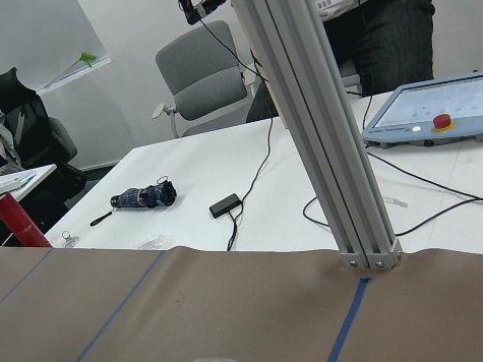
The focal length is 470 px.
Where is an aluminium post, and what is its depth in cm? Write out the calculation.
Pixel: (327, 148)
Edges: (293, 140), (352, 114)
Span in the image = sqrt((352 - 293)**2 + (140 - 114)**2) = 64 px
Real span ~ 6.6 cm
Depth = focal length * real span / span in the image = 470 * 6.6 / 64 = 48.5 cm
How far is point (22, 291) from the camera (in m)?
1.060
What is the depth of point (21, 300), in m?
1.026
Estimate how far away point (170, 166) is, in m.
1.508
